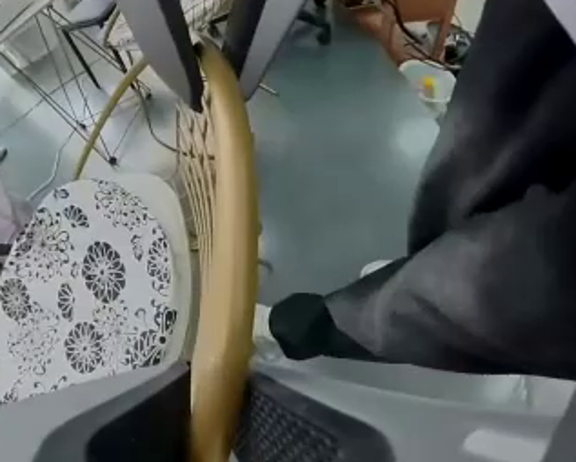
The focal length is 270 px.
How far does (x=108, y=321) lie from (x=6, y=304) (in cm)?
25.3

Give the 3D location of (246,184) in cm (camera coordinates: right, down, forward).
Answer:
(-1.5, -1.7, 9.7)

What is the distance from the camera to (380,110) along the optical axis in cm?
105.6

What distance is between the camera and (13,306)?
0.329 m

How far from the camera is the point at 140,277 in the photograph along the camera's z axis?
0.344m

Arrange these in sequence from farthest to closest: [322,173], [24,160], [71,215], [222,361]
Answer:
[24,160], [322,173], [71,215], [222,361]

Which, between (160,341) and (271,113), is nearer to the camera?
(160,341)

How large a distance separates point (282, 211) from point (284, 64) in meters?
0.744

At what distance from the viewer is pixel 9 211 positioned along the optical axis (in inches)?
20.50

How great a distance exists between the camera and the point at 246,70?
133 millimetres

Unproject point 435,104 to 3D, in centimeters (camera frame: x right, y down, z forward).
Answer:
(62.4, -50.2, 107.1)

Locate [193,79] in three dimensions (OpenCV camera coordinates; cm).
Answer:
(-4.5, -8.0, 12.6)

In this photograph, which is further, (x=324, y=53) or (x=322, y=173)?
(x=324, y=53)

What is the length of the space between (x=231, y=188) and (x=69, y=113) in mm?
1793

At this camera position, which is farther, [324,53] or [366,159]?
[324,53]

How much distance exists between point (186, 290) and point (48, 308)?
27.6cm

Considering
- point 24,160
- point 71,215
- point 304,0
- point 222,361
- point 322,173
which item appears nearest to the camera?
point 222,361

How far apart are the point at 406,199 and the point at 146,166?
991 millimetres

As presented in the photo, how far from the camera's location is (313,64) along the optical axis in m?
1.160

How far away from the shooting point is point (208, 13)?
59.8 cm

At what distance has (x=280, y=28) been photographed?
0.122m

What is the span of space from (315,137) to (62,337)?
97.8 centimetres

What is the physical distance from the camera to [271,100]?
1.086 metres
